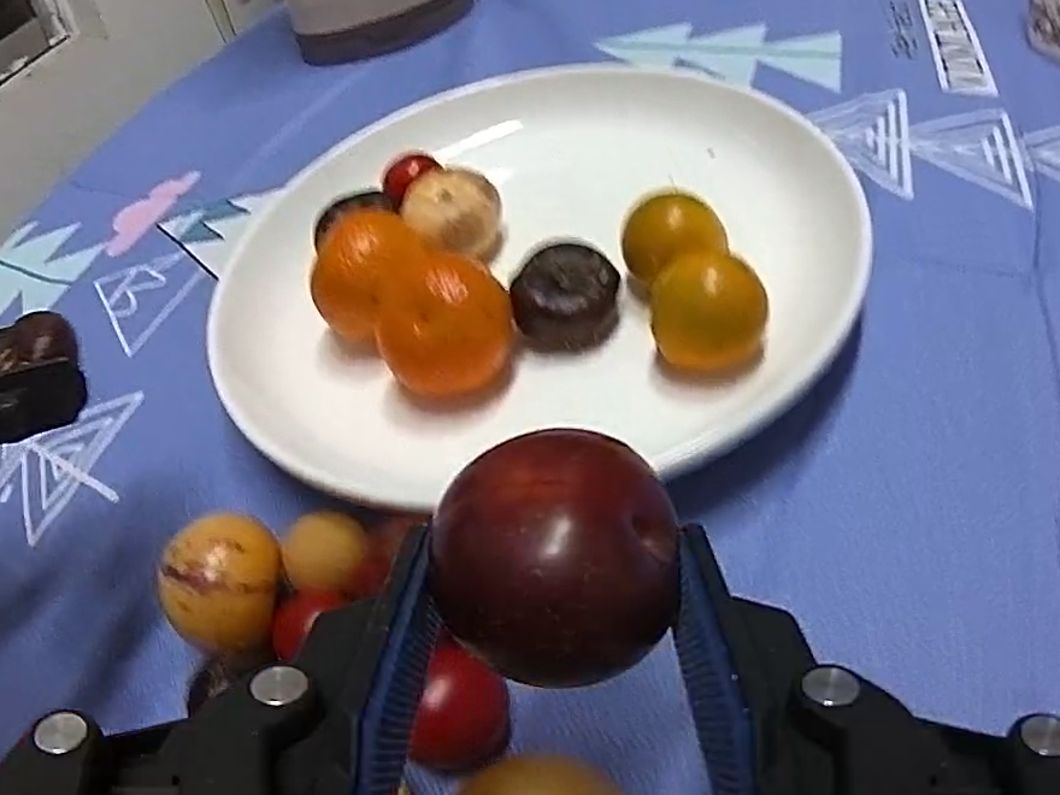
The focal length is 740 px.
How wide is the red plum at x=555, y=554 from the gripper's point of view?
Answer:
~35 mm
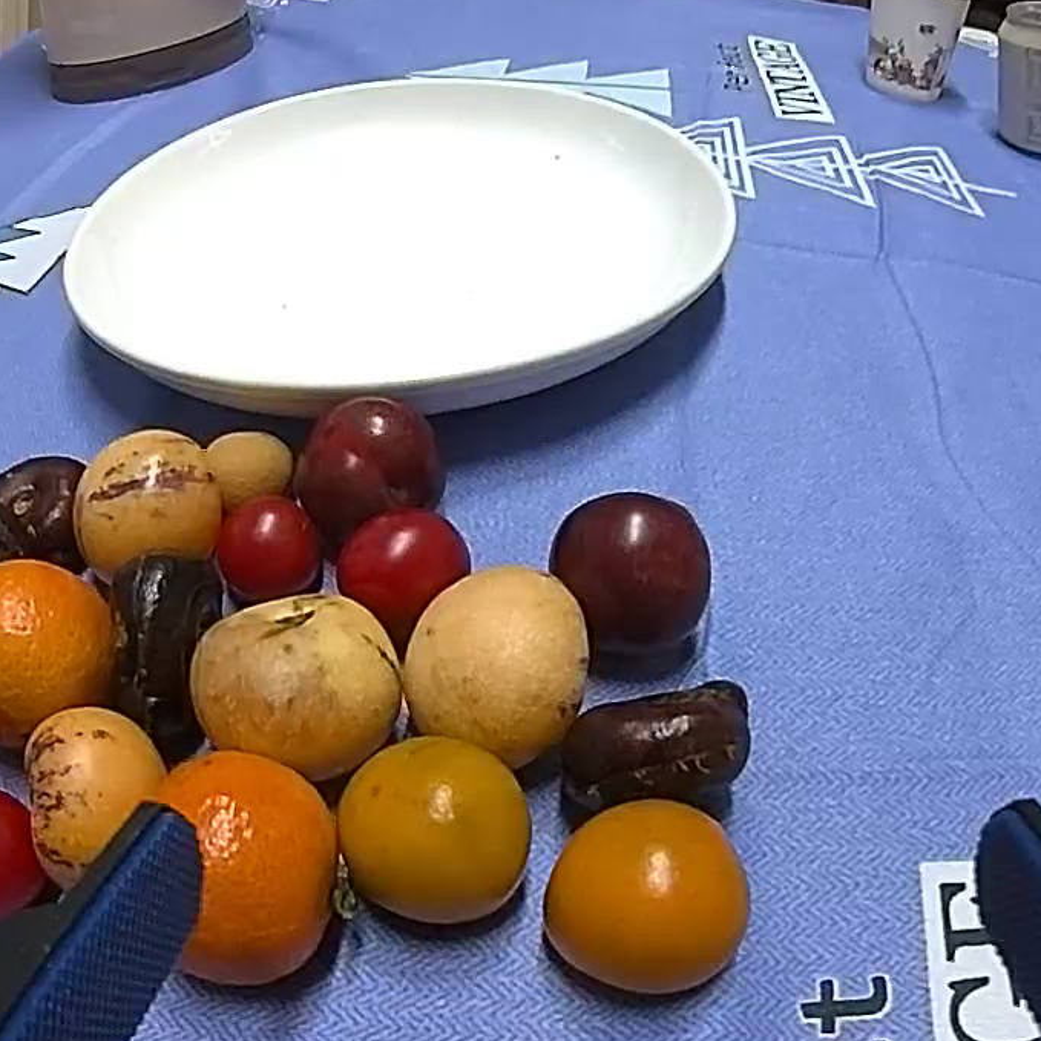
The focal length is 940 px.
How wide is the orange at x=647, y=894 from the gripper's point of view?
Answer:
~39 mm
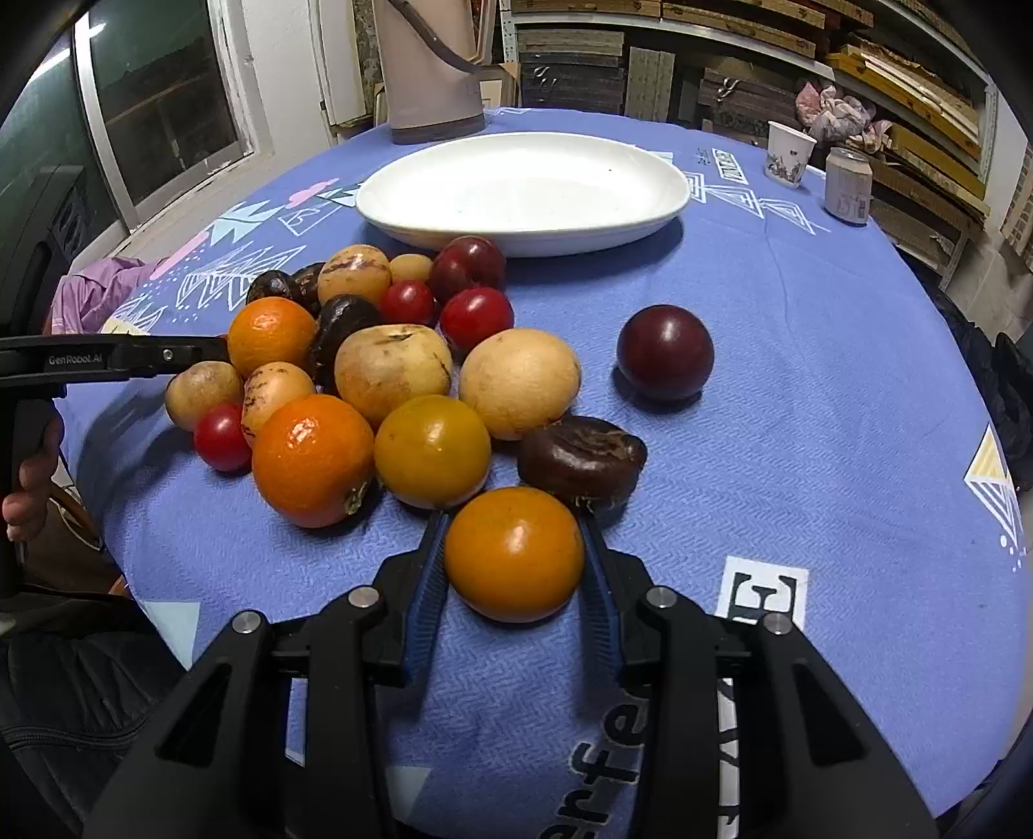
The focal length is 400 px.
How wide is the smooth round orange-yellow fruit at x=515, y=554 from the gripper's point of view?
Answer:
~37 mm
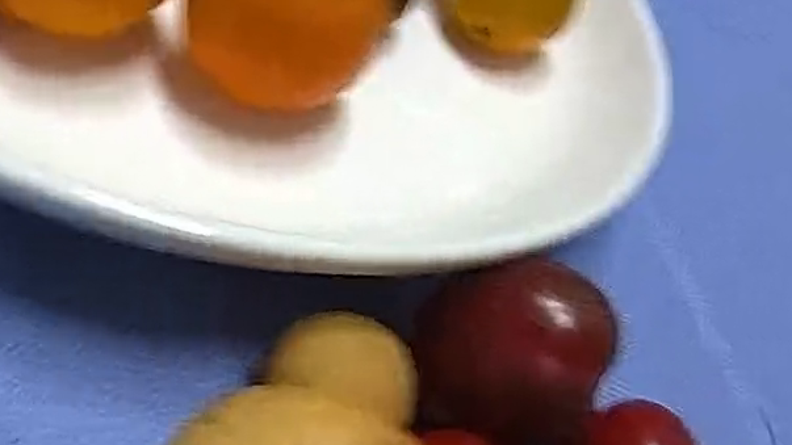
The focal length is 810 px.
How wide is the dark red plum at x=516, y=348 from the gripper's point of view?
Answer:
~37 mm
